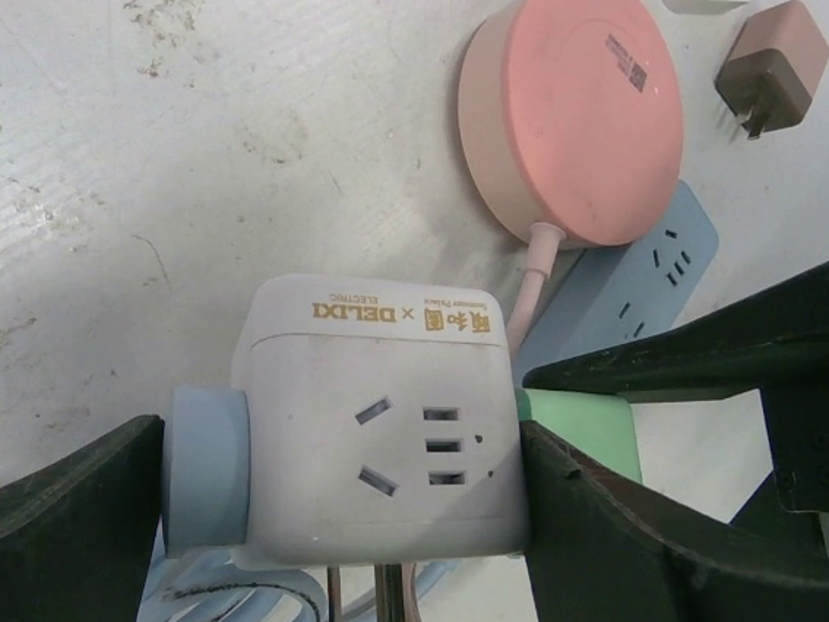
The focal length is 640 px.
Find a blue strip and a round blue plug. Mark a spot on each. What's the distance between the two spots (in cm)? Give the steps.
Blue strip: pixel (623, 286), depth ≈ 26.2 cm
Round blue plug: pixel (202, 469), depth ≈ 11.8 cm
Offset across the image ≈ 14.7 cm
Depth offset = 26.2 - 11.8 = 14.4 cm
Total distance = sqrt(offset across the image^2 + depth offset^2) = sqrt(14.7^2 + 14.4^2) = 20.6 cm
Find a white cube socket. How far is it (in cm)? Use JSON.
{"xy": [375, 439], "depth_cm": 12.1}
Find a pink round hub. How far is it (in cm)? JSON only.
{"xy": [572, 117], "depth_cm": 22.9}
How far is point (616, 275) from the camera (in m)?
0.259
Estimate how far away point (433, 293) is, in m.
0.135
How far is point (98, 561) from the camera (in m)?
0.110
